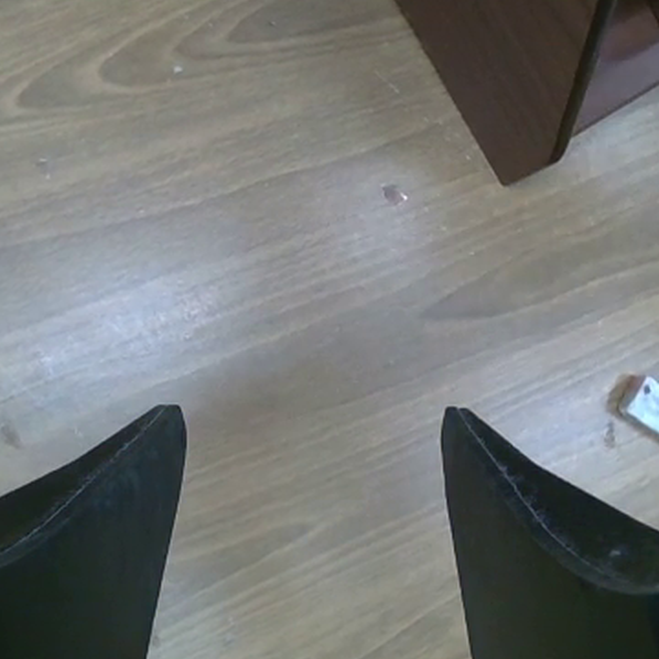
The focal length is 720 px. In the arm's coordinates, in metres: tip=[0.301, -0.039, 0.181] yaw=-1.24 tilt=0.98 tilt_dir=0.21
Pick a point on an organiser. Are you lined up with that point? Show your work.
Organiser: pixel (520, 13)
Where the gripper would land, going straight down: (260, 411)
Offset right in the picture ≈ 0.086 m
Offset up in the picture ≈ 0.141 m
Picture right, in the arm's axes = (cos(yaw), sin(yaw)) = (cos(-1.24), sin(-1.24)) = (0.325, -0.946)
Picture up, in the arm's axes = (-sin(yaw), cos(yaw)) = (0.946, 0.325)
Move = offset right × picture right + offset up × picture up = 0.086 × (0.325, -0.946) + 0.141 × (0.946, 0.325) = (0.161, -0.036) m
Target = tip + move = (0.301, -0.039) + (0.161, -0.036) = (0.462, -0.075) m
Length of the move = √(0.161² + (-0.036)²) = 0.165 m
Lined up (within 0.02 m)? 0.165 ≥ 0.02, so no
